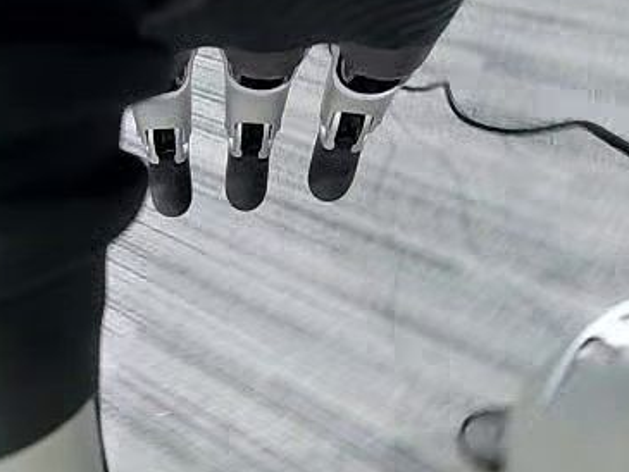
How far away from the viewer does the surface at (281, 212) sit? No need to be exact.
64 cm

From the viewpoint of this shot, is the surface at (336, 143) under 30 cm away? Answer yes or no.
yes

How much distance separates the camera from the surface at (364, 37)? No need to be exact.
10 cm

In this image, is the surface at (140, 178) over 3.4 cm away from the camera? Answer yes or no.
yes

